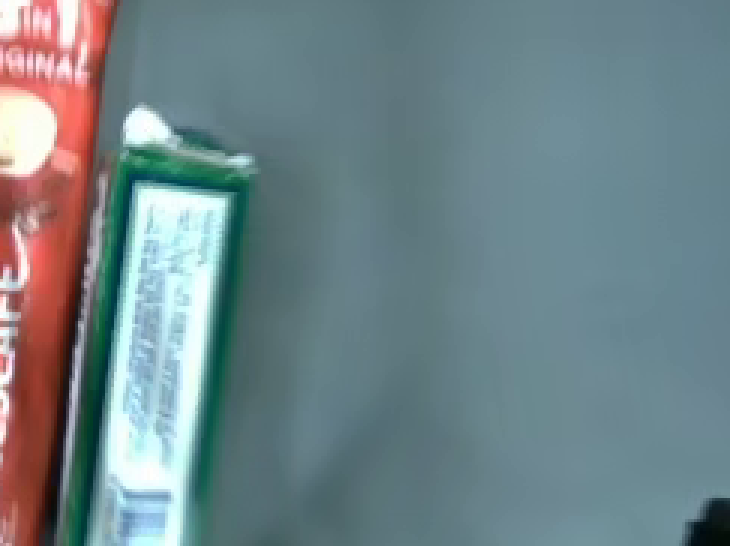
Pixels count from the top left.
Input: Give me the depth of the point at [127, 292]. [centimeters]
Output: Approx. 17.8 centimeters
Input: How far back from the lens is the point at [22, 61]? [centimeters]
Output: Approx. 18.9 centimeters
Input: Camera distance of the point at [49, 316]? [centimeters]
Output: Approx. 19.7 centimeters
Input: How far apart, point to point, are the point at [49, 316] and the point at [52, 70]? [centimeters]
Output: Approx. 5.0 centimeters
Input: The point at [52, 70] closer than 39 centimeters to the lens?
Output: Yes
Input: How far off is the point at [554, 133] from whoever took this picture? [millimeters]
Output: Approx. 226 millimeters
